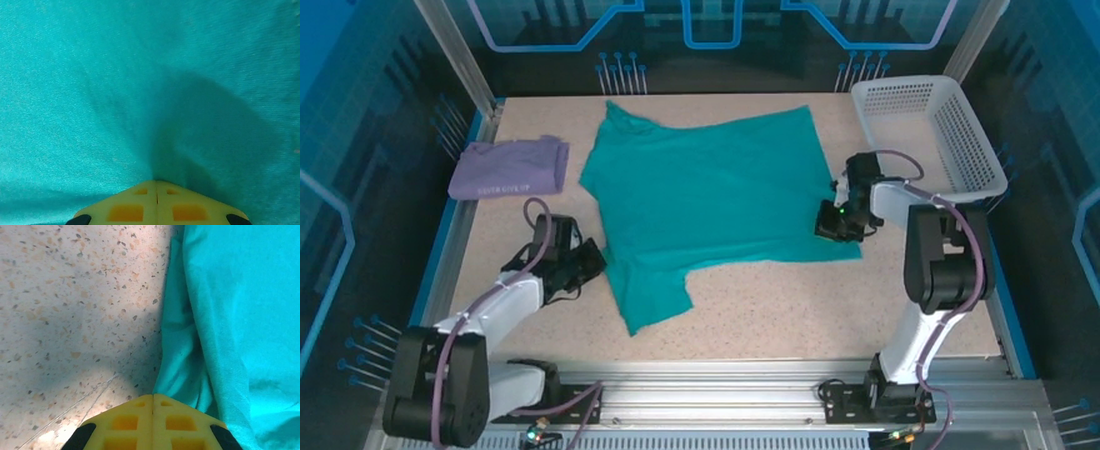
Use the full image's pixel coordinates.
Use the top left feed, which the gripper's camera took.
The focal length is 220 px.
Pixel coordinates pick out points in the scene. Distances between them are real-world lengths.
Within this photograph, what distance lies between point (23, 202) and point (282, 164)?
135 millimetres

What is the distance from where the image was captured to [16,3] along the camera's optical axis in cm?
9.3

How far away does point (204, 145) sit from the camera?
0.078 metres

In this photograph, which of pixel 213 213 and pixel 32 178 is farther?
pixel 32 178

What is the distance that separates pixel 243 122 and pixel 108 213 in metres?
0.052

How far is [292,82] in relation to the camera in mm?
62

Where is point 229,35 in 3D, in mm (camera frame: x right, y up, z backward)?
(24, 23, -65)

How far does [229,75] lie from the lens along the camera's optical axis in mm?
68

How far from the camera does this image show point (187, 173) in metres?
0.085

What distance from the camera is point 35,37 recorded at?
9.4 centimetres

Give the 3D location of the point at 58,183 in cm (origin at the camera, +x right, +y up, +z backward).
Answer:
(-4.7, -3.7, -11.3)

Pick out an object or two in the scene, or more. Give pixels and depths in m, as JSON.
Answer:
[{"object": "t-shirt", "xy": [114, 59], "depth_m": 0.082}]

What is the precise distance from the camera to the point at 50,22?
0.292ft

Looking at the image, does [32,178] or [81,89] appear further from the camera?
[32,178]

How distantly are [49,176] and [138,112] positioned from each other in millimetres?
65

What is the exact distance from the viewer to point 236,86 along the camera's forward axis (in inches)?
2.69

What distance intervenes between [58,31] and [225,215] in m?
0.091

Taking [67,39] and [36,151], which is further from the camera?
[36,151]
